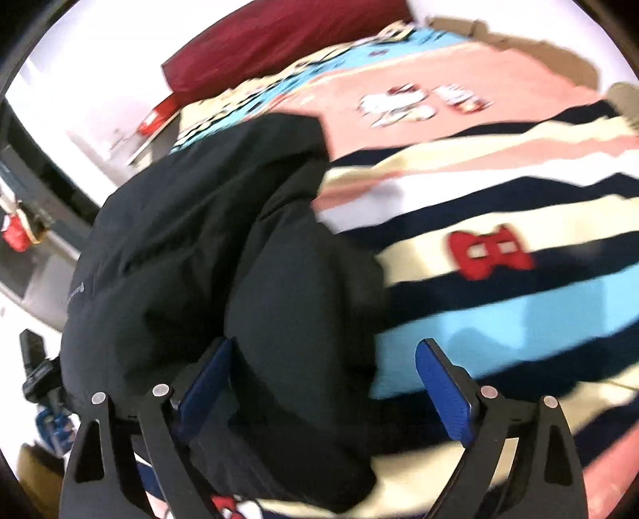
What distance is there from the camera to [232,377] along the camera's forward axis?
9.8cm

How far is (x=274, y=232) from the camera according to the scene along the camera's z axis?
12.6cm

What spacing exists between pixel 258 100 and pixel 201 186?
961 millimetres

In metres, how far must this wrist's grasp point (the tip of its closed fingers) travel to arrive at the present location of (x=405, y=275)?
0.10

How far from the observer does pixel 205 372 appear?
76mm

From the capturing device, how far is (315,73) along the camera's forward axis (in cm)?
72.5

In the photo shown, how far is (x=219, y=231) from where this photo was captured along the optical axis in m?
0.13

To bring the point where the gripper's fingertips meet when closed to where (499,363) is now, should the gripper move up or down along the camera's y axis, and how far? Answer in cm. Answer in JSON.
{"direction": "down", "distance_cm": 2.2}

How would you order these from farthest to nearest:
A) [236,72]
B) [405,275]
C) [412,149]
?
[236,72] > [412,149] > [405,275]

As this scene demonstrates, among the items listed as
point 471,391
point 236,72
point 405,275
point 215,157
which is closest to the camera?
point 471,391

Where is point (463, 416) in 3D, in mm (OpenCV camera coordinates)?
(43, 45, 58)

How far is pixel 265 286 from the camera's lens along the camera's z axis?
4.41 inches

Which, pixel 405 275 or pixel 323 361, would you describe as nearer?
pixel 323 361

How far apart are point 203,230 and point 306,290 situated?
79mm

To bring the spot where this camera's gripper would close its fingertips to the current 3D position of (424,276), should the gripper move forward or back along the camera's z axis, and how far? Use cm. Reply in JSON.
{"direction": "forward", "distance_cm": 5.9}

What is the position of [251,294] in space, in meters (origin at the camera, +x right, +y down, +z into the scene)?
(-0.036, 0.011, 0.114)

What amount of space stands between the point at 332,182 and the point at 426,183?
12.6 cm

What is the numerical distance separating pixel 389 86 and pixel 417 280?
540 mm

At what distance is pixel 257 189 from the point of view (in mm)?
144

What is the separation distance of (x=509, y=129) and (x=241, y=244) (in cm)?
36.2

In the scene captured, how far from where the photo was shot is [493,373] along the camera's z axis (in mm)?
118

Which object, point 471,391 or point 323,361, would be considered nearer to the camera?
point 471,391

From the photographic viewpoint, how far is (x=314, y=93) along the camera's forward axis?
585mm

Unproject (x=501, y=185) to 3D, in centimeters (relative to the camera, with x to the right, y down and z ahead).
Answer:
(18.2, -9.0, 19.5)

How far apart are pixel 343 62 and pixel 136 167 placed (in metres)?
1.30

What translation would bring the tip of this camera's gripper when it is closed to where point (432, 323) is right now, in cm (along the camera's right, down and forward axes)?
(7.2, 0.0, 2.6)

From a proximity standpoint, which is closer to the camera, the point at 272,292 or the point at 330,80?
the point at 272,292
